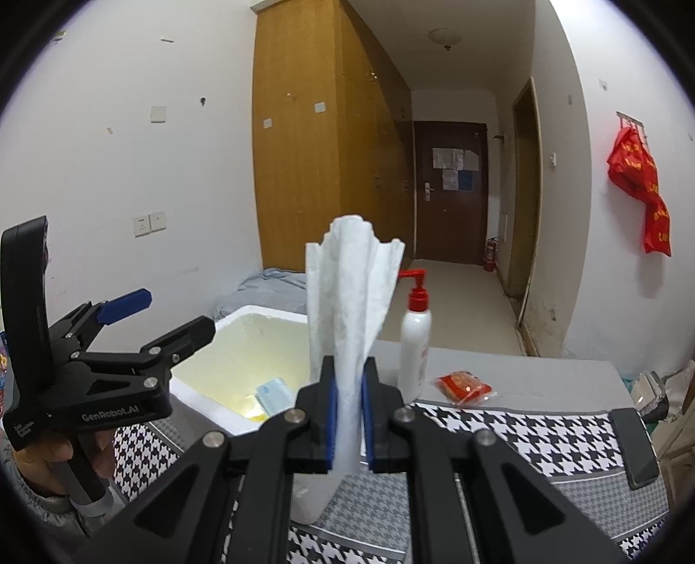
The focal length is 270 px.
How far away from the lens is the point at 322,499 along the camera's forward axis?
206 mm

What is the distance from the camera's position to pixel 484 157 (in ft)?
9.514

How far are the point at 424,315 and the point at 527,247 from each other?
99.71 inches

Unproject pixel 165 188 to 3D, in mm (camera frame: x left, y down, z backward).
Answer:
(840, -491, -941)

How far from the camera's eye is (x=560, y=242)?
1.153 meters

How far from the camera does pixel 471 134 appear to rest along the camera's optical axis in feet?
9.314

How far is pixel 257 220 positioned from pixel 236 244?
23.6 cm

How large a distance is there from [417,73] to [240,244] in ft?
9.633

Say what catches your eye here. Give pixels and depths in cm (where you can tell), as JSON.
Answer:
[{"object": "red-capped pump bottle", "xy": [415, 339], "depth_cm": 33.1}, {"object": "dark phone", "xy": [637, 449]}, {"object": "houndstooth cloth", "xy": [521, 434], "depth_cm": 27.6}, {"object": "white tissue", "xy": [352, 304], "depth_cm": 11.1}, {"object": "grey table", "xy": [543, 369], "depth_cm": 38.9}, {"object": "red packet", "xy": [465, 384], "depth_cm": 36.4}]

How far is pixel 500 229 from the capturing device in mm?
3029

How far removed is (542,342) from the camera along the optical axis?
1.330m

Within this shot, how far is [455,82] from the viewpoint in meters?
2.402

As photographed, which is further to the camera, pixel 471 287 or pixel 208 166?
pixel 471 287

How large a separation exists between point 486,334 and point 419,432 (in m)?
2.100

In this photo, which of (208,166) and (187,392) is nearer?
(187,392)

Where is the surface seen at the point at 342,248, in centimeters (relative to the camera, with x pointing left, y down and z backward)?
(0.3, -2.2, -12.5)

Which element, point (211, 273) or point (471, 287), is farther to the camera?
point (471, 287)

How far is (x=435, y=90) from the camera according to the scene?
2761 millimetres
